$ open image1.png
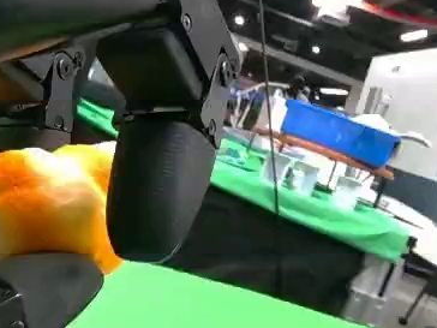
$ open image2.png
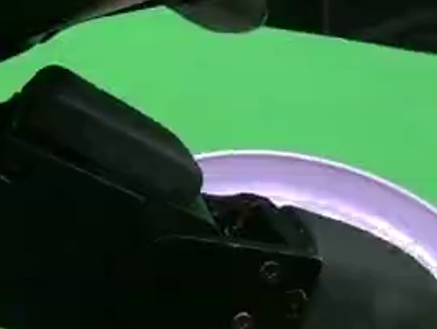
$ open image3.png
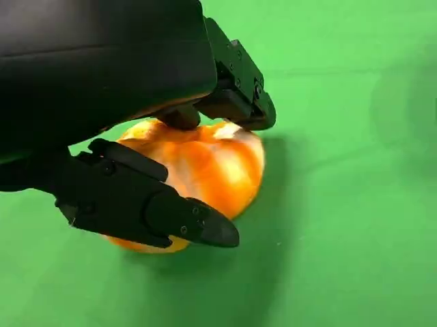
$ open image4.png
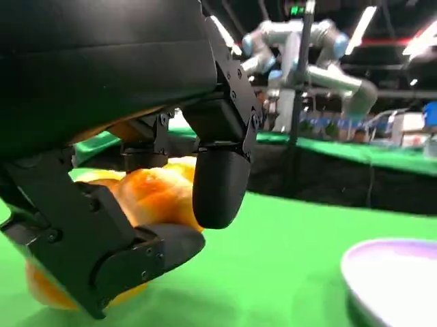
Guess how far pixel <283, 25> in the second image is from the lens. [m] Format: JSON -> {"answer_m": 0.89}
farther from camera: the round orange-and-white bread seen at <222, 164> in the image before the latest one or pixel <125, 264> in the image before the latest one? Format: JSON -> {"answer": "pixel <125, 264> in the image before the latest one"}
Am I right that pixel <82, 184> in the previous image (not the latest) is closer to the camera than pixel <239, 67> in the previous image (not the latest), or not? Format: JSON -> {"answer": true}
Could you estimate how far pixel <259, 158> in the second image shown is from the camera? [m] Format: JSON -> {"answer_m": 0.32}
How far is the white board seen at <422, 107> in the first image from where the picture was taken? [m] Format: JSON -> {"answer_m": 1.34}
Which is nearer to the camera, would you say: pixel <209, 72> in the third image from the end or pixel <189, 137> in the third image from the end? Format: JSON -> {"answer": "pixel <189, 137> in the third image from the end"}
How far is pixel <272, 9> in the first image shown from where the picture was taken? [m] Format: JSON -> {"answer_m": 6.59}
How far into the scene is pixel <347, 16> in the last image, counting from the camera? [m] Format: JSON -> {"answer_m": 4.87}
